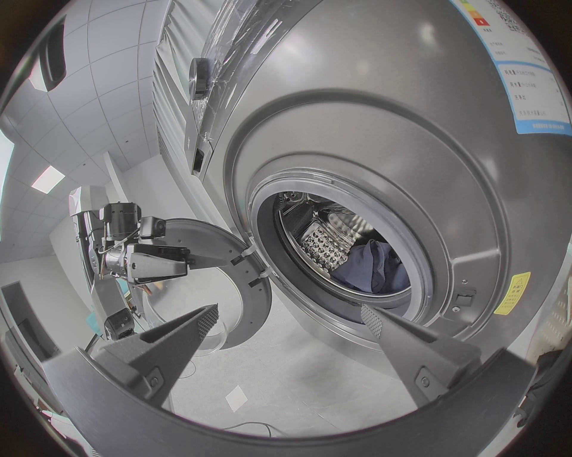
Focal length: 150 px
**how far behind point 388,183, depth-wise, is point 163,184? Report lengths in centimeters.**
293.8 centimetres

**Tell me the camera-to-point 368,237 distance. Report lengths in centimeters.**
52.9 centimetres

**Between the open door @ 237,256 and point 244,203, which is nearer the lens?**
point 244,203

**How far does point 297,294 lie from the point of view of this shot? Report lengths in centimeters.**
37.1 centimetres

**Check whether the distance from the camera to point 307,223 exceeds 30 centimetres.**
yep

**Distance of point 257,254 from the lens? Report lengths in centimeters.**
40.4 centimetres

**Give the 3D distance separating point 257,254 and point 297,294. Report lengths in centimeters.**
14.6 centimetres

